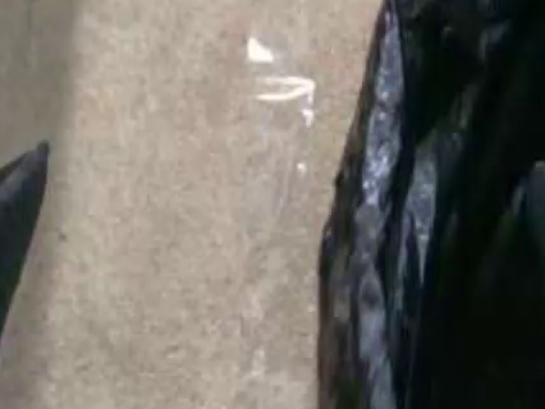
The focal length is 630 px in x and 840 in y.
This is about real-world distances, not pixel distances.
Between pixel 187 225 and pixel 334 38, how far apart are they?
14.0 centimetres

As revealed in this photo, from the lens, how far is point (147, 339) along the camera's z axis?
1.324 ft

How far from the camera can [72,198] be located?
43.6cm

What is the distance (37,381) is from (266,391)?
0.504 feet

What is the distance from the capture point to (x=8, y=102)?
0.464 metres

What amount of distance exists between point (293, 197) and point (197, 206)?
0.213 ft

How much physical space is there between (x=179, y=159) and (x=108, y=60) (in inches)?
3.38

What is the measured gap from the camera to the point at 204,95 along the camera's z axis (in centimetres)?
44.0

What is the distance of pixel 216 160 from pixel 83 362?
13.4cm

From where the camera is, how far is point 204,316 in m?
0.402

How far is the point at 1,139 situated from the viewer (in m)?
0.458

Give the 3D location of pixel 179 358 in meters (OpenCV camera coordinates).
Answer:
(-0.060, 0.074, 0.398)

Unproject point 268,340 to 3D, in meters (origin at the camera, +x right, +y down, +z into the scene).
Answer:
(-0.004, 0.064, 0.392)

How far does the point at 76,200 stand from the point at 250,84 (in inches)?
5.41

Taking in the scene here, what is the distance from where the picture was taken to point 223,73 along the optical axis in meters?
0.441

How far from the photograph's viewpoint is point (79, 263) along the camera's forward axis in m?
0.424

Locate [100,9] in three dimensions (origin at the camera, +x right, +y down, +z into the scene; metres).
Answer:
(-0.133, -0.112, 0.469)

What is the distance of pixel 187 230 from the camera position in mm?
418
